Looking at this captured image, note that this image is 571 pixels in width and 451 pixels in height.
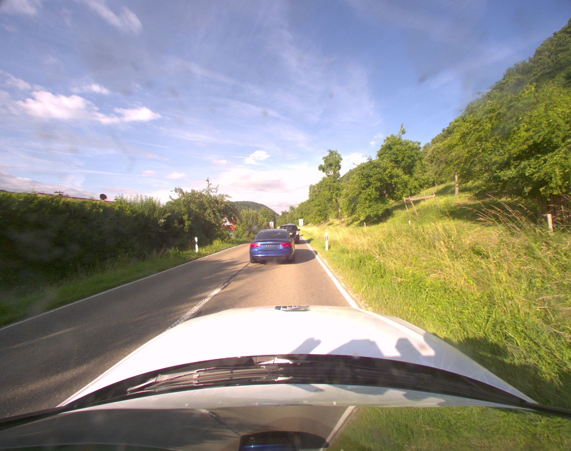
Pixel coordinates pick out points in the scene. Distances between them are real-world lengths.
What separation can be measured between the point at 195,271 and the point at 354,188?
17.5 metres

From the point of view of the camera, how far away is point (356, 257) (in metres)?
7.21

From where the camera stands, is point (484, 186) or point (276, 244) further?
point (484, 186)

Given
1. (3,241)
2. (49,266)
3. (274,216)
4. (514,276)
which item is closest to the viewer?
(514,276)

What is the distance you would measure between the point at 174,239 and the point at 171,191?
7.17m

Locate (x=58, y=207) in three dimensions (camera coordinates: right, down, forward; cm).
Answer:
(-950, -68, 880)

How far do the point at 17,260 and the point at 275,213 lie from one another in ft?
228

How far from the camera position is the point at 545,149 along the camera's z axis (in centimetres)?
675

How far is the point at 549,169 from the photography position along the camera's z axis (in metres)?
5.44

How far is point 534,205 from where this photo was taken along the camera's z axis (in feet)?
24.2

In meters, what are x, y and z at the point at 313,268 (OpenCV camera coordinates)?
(0.84, 1.54, 7.49)

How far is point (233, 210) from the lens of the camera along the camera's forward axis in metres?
25.2

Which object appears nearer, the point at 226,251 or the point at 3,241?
the point at 3,241

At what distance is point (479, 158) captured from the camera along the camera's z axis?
7.91 m

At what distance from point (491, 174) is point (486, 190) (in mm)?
708

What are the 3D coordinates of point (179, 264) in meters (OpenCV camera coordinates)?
(-4.79, 1.72, 9.28)

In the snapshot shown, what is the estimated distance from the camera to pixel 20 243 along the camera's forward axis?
25.1 ft

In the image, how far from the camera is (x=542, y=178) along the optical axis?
5710 millimetres

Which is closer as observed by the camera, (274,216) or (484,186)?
(484,186)

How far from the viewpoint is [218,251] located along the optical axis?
46.2 ft

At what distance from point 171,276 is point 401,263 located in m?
7.45

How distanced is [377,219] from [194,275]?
852 inches

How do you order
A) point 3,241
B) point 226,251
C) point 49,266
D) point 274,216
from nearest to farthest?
point 3,241 → point 49,266 → point 226,251 → point 274,216
